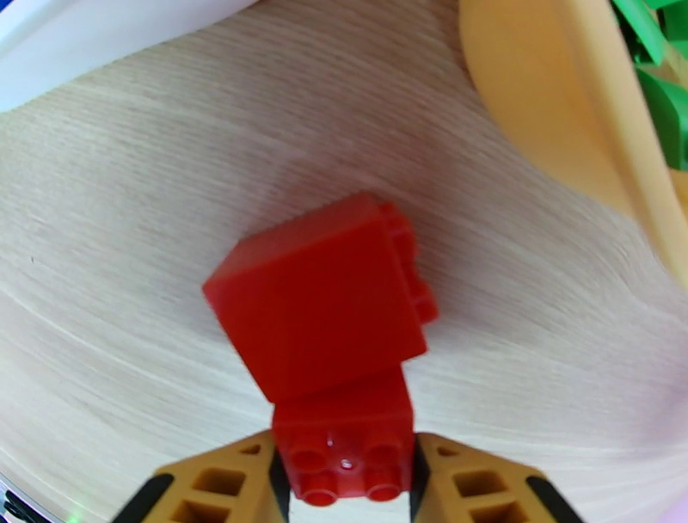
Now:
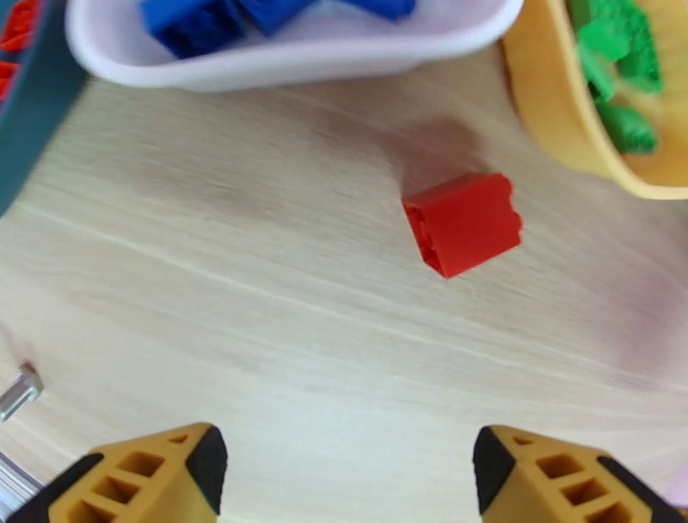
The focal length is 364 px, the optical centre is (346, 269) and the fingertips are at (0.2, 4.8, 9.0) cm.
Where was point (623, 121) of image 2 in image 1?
[678, 111]
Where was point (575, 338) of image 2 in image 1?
[546, 427]
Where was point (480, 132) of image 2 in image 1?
[392, 113]
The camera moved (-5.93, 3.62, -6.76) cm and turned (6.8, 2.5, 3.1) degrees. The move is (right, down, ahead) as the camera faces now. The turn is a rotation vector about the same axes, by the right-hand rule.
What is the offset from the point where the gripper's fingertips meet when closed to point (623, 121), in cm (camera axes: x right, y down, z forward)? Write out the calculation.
Match in image 1: (678, 111)
Lens distortion: too large to triangulate
Depth ≈ 13.1 cm
Right of the camera ≈ 14.5 cm
Down from the camera ≈ -7.7 cm
Offset = (right, down, depth) - fingertips = (14.5, -7.7, 13.1) - (0.2, 4.8, 9.0) = (14.3, -12.5, 4.1) cm
Between the fingers? no
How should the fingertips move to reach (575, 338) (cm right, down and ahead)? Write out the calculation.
Match in image 1: (546, 427)
Lens distortion: too large to triangulate
Depth ≈ 19.2 cm
Right of the camera ≈ 14.6 cm
Down from the camera ≈ 4.4 cm
Offset = (right, down, depth) - fingertips = (14.6, 4.4, 19.2) - (0.2, 4.8, 9.0) = (14.4, -0.4, 10.2) cm
Between the fingers? no
